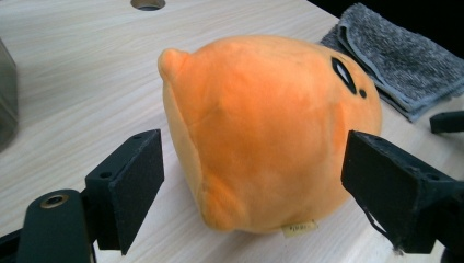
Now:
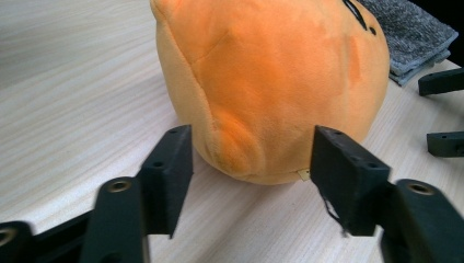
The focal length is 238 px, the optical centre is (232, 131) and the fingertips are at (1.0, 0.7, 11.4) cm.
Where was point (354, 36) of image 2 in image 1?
[340, 103]
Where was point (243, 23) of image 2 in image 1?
[232, 97]
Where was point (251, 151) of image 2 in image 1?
[234, 212]
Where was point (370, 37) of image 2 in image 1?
[358, 101]
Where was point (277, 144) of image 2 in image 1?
[259, 206]
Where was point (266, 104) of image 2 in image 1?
[249, 172]
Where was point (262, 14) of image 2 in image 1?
[249, 89]
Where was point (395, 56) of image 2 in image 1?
[407, 91]
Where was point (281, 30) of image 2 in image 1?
[266, 104]
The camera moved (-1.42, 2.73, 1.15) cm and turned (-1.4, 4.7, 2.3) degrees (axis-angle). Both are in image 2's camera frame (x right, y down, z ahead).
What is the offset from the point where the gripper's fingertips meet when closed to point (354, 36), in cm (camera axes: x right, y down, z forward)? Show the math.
Same point in image 1: (340, 103)
Lens distortion: small
Without the rotation = (340, 103) rotated by (1.4, -4.7, -2.3) degrees = (316, 94)
Parallax in y = 94 − 36 = 58 px
Pixels from centre = 94 − 131 = -37 px
Depth = (focal length × move down − pixels from centre × move ahead) / parallax = (238 × 2.73 − (-37) × 1.15) / 58 = (649.74 − (-42.55)) / 58 = 692.29 / 58 = 11.9 cm
Right of the camera = (x − centre x) × depth / focal length = (354 − 232) × 11.9 / 238 = 6.1 cm
Down from the camera = (y − centre y) × depth / focal length = (36 − 131) × 11.9 / 238 = -4.8 cm
From the fingertips = (right, down, depth) − fingertips = (6.1, -4.8, 11.9) − (1.0, 0.7, 11.4) = (5.1, -5.5, 0.5) cm
Would the fingertips close on that exact spot? no
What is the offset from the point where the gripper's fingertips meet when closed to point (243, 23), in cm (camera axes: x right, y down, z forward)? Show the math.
Same point in image 1: (232, 97)
Lens distortion: small
Without the rotation = (232, 97) rotated by (1.4, -4.7, -2.3) degrees = (211, 91)
Parallax in y = 91 − 23 = 68 px
Pixels from centre = 91 − 131 = -40 px
Depth = (focal length × move down − pixels from centre × move ahead) / parallax = (238 × 2.73 − (-40) × 1.15) / 68 = (649.74 − (-46)) / 68 = 695.74 / 68 = 10.2 cm
Right of the camera = (x − centre x) × depth / focal length = (243 − 232) × 10.2 / 238 = 0.5 cm
Down from the camera = (y − centre y) × depth / focal length = (23 − 131) × 10.2 / 238 = -4.6 cm
From the fingertips = (right, down, depth) − fingertips = (0.5, -4.6, 10.2) − (1.0, 0.7, 11.4) = (-0.5, -5.3, -1.2) cm
Would the fingertips close on that exact spot? no
